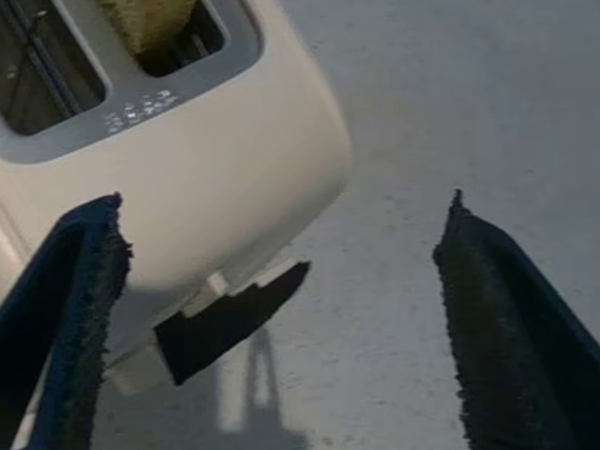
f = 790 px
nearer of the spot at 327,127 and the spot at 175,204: the spot at 175,204
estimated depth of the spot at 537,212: 20.1 inches
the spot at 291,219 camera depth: 9.4 inches
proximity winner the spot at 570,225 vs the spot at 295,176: the spot at 295,176
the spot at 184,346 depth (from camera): 8.8 inches
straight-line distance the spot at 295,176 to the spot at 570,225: 13.3 inches
